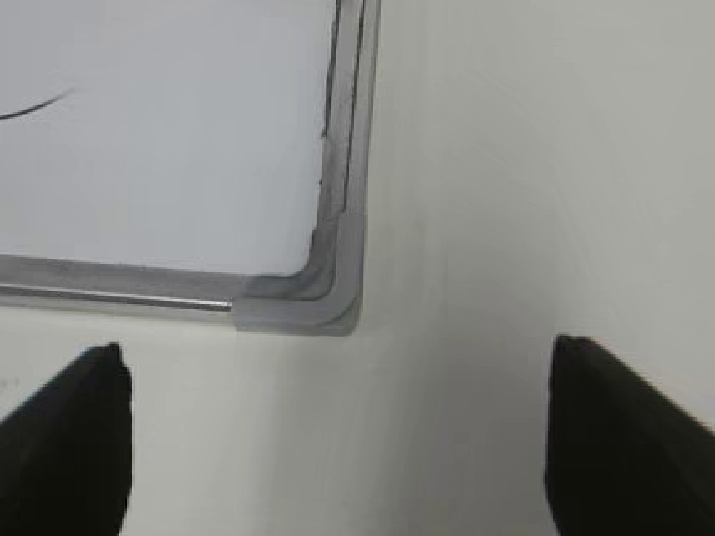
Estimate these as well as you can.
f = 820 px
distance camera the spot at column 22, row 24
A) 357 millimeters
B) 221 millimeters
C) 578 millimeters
A
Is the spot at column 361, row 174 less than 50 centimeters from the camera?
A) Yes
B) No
A
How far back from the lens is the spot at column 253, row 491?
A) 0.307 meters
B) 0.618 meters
A
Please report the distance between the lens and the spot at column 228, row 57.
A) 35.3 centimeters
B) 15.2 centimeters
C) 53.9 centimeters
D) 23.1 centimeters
A
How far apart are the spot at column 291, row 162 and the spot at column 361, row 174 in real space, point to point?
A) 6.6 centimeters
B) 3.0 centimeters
B
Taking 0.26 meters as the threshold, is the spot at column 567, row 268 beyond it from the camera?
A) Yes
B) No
A
